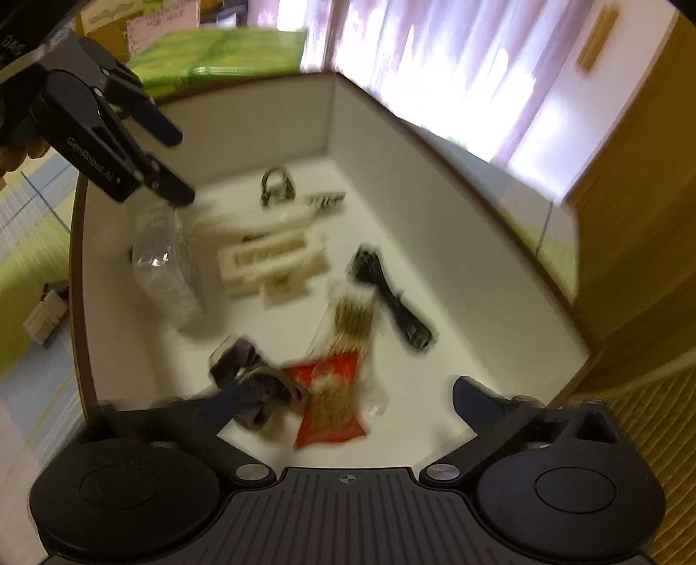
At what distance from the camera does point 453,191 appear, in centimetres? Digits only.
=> 21.7
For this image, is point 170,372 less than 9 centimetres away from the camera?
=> No
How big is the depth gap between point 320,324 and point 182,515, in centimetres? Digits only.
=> 21.2
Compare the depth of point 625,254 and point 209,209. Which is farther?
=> point 625,254
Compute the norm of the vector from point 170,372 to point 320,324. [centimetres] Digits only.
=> 12.3
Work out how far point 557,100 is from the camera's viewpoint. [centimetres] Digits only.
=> 76.1
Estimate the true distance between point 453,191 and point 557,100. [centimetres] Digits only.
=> 102.2
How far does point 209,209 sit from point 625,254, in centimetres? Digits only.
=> 65.1
